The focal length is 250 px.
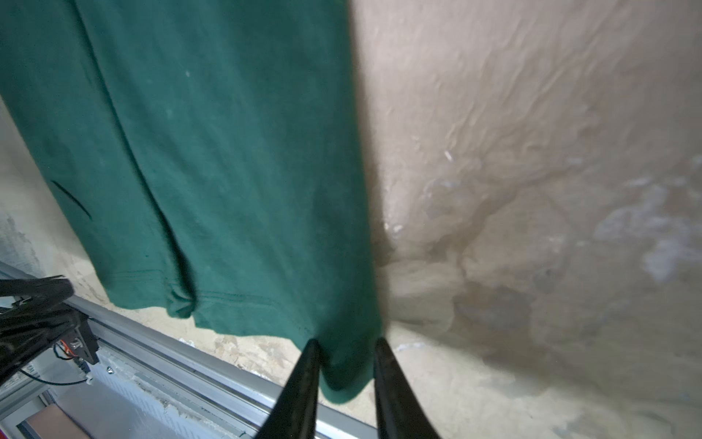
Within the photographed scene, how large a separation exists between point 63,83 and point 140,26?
0.077 metres

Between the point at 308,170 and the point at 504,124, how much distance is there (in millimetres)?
61

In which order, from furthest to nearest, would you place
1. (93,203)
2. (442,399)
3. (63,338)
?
(63,338)
(93,203)
(442,399)

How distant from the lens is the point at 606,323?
7.4 centimetres

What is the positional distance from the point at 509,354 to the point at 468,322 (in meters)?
0.017

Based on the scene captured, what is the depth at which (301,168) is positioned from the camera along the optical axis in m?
0.086

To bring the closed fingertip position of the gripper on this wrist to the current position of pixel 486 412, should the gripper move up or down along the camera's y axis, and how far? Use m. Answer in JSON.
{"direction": "down", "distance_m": 0.025}

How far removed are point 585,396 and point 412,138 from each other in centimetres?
10.0

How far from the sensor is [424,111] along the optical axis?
2.95 inches

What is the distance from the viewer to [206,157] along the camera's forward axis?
0.100m

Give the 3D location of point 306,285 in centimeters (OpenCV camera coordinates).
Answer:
(-1.7, 2.6, 10.0)

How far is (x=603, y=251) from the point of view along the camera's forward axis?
68 millimetres

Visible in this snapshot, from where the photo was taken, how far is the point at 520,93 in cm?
6.5

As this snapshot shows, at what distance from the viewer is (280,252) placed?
0.102 m

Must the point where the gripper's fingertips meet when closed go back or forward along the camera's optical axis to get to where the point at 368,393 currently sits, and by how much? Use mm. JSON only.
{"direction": "forward", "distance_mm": 32}

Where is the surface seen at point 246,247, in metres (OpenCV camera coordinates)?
(-0.044, 0.013, 0.109)

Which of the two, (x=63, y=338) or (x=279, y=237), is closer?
(x=279, y=237)

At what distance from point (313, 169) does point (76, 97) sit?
0.462ft

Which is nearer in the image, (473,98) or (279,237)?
(473,98)

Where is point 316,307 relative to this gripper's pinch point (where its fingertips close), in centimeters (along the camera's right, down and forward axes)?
(-1.2, -1.6, 0.6)

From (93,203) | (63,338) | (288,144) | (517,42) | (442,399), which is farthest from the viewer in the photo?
(63,338)

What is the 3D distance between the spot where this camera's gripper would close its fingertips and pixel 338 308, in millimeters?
17

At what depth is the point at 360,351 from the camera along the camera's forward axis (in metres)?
0.101

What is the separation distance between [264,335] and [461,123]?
13.7 centimetres

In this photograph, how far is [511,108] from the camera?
6.7 cm

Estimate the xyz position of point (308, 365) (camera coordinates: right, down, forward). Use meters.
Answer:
(-0.012, 0.044, 0.077)
